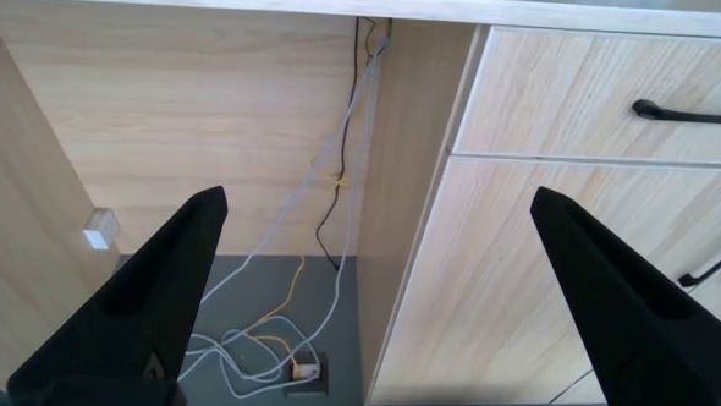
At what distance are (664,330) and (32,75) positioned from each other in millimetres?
1097

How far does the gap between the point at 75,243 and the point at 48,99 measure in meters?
0.350

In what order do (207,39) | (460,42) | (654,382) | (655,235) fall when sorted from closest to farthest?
(654,382), (460,42), (655,235), (207,39)

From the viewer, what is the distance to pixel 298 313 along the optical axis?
3.774ft

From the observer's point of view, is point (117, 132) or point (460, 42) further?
point (117, 132)

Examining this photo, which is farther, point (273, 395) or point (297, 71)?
point (273, 395)

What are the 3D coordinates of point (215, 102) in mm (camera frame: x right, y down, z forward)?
(-315, -219, 907)

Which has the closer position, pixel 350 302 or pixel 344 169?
pixel 344 169

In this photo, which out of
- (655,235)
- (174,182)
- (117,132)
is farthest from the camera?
(174,182)

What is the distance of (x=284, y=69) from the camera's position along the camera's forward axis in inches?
33.92

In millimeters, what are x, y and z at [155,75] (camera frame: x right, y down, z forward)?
(-423, -264, 858)

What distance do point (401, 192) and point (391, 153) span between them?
10.5 cm

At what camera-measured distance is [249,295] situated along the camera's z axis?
118.0cm

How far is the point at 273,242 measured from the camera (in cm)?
124.0

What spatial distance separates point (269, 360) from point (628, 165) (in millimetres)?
935

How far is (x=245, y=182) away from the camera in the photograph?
1.071 m

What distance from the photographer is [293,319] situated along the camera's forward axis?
1139 millimetres

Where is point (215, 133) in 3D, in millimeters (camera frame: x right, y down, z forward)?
(-335, -159, 963)

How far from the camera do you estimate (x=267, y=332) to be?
1114mm

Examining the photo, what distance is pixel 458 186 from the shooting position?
44.1cm

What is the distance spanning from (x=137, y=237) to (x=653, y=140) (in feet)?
4.093

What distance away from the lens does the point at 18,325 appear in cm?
84.6

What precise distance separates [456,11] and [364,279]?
31.35 inches
